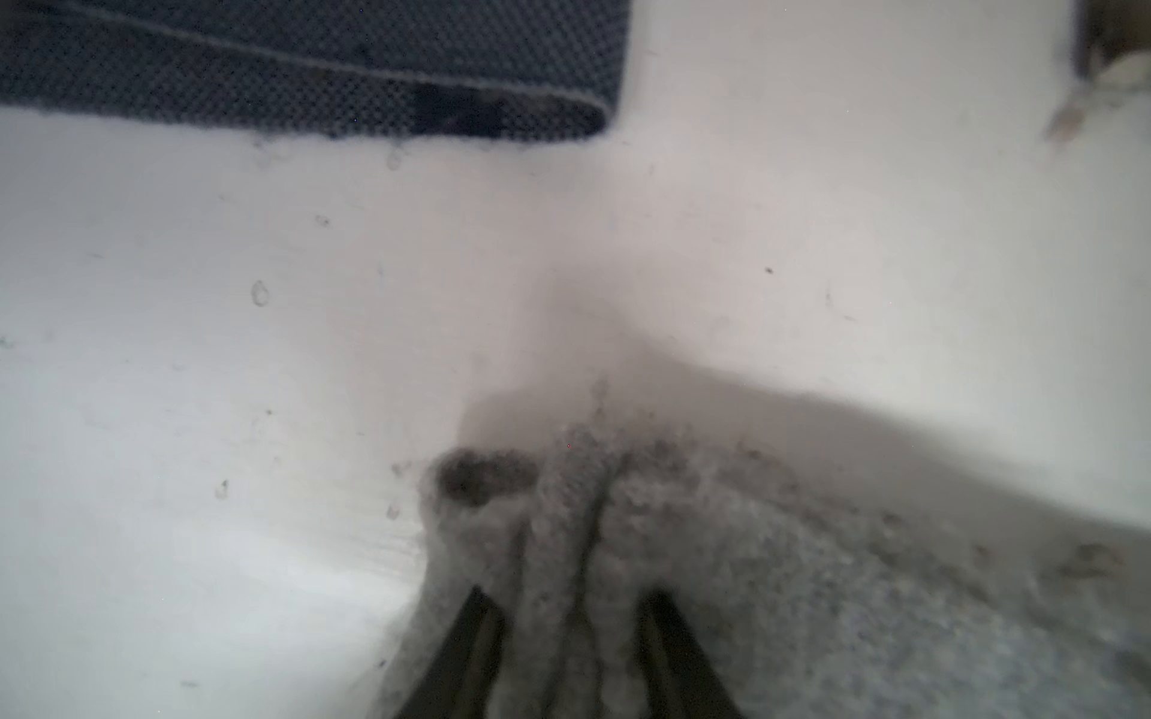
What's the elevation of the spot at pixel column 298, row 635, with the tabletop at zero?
It's 0.000 metres up.

